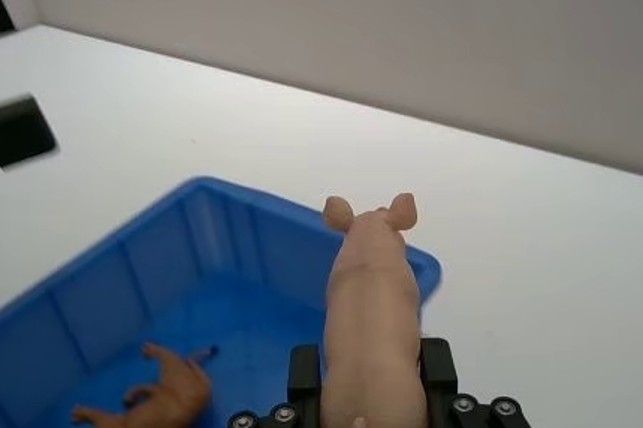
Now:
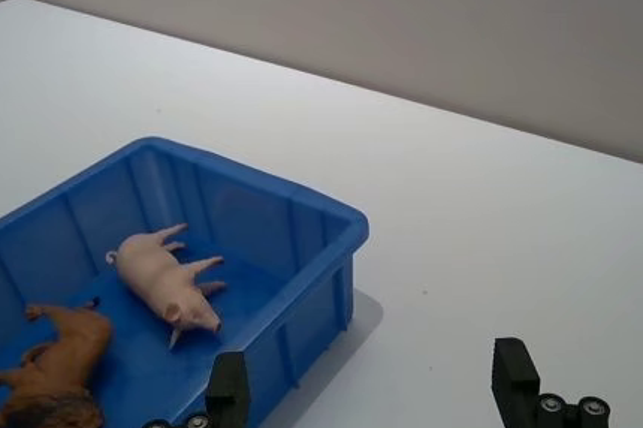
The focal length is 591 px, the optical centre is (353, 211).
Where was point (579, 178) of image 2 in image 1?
[632, 206]
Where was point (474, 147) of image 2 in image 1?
[520, 175]
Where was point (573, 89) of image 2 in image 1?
[621, 114]
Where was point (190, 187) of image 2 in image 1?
[245, 229]
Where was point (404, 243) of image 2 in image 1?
[462, 279]
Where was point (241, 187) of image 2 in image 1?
[302, 231]
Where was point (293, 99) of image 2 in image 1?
[329, 128]
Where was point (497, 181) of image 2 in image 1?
[548, 211]
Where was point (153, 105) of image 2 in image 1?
[187, 137]
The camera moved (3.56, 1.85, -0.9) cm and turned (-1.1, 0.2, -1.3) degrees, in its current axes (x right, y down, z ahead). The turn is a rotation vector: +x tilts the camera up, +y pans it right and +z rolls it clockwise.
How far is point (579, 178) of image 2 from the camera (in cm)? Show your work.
In image 1: (632, 206)
Lens distortion: small
With the camera's turn undone = (632, 206) rotated by (1.1, -0.2, 1.3) degrees = (630, 201)
Shift in x = 630 - 579 = 51 px
Pixels from centre = 630 - 353 = 277 px
Depth = (focal length * move right - pixels from centre * move ahead) / shift = (591 * 3.56 - 277 * (-0.9)) / 51 = (2103.96 - (-249.3)) / 51 = 2353.26 / 51 = 46.1 cm
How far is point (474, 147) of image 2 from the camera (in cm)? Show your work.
In image 1: (520, 175)
Lens distortion: small
With the camera's turn undone = (520, 175) rotated by (1.1, -0.2, 1.3) degrees = (519, 167)
Shift in x = 519 - 474 = 45 px
Pixels from centre = 519 - 353 = 166 px
Depth = (focal length * move right - pixels from centre * move ahead) / shift = (591 * 3.56 - 166 * (-0.9)) / 45 = (2103.96 - (-149.4)) / 45 = 2253.36 / 45 = 50.1 cm
